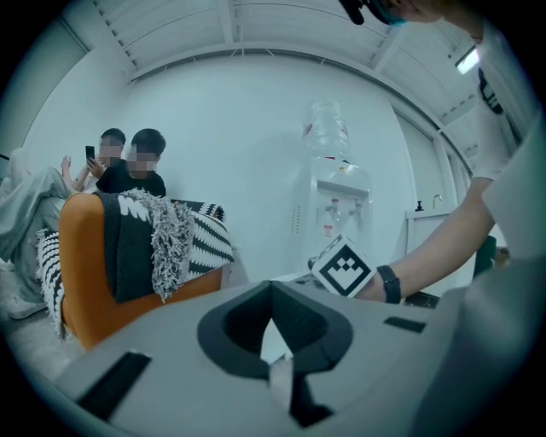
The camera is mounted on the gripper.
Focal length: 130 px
What's the depth to the surface at <259, 112> in m? Round it. Leave out the unit.
=> 0.82
What's the depth to the surface at <218, 221> in m? Round it. Leave out the unit.
=> 0.55
What's the depth to the surface at <212, 290> in m? Round it. Leave out the unit.
=> 0.53
What's the depth to the surface at <194, 133> in m? Round it. Leave out the unit.
=> 0.78
What's the depth to the surface at <161, 266> in m? Round it. Leave out the unit.
=> 0.18
